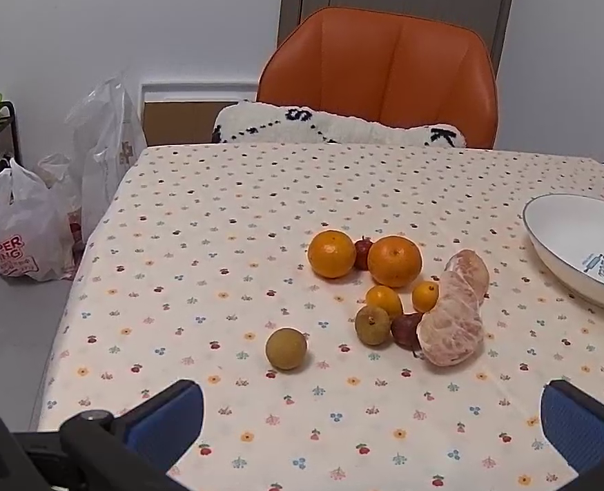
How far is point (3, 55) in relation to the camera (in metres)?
1.60

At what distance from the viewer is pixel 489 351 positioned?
352mm

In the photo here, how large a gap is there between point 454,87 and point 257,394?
811 millimetres

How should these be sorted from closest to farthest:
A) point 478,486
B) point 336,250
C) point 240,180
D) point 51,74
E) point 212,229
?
point 478,486 < point 336,250 < point 212,229 < point 240,180 < point 51,74

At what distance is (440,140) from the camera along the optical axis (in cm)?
90.3

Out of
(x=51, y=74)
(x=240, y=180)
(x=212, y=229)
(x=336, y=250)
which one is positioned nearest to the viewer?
(x=336, y=250)

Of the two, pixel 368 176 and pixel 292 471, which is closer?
pixel 292 471

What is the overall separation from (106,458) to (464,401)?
0.28 metres

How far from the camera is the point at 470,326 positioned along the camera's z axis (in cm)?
34.4

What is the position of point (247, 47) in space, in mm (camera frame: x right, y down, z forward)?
(-213, -713, 1767)

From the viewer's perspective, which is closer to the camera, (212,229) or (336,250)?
(336,250)

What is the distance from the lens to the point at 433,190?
59.0 centimetres

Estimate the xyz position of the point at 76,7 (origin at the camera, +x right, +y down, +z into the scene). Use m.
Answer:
(-0.830, -0.840, 1.575)

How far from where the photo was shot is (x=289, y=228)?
0.49 m

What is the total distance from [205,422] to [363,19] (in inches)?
36.86

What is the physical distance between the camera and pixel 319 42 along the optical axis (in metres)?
1.00

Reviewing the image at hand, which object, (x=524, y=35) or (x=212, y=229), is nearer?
(x=212, y=229)

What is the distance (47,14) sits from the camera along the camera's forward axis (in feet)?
5.13

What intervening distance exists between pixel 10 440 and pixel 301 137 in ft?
2.89

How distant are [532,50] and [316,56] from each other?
1097 millimetres

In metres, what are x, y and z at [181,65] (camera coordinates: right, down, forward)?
(-0.450, -0.648, 1.761)

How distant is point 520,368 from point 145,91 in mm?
1746

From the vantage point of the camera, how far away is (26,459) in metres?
0.07
